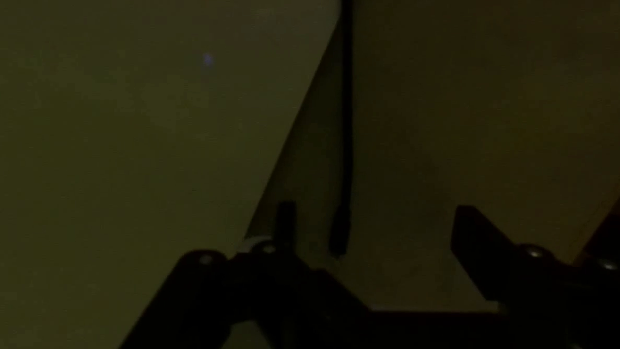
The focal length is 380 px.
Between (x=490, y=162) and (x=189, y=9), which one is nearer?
(x=189, y=9)

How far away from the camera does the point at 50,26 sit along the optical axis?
0.438ft

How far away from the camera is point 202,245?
0.539 ft

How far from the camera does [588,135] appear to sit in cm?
17.4

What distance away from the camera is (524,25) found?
154 millimetres

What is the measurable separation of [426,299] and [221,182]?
0.118 meters

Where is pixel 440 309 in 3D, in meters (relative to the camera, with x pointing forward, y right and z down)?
(0.196, 0.067, 0.070)

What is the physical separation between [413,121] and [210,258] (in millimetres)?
100

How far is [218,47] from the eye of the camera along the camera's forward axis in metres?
0.141

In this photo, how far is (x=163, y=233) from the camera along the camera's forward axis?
0.161 m

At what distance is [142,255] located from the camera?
0.163 metres

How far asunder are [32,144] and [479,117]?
178 mm

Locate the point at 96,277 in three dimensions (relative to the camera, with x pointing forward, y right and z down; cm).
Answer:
(16.4, -9.1, 4.4)

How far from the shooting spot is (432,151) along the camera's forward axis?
167 mm

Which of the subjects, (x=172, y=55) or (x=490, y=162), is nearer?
(x=172, y=55)

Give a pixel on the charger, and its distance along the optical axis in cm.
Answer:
(347, 121), 15.4 cm

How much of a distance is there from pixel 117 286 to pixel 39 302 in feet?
0.108

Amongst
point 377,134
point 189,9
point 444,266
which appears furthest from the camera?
point 444,266
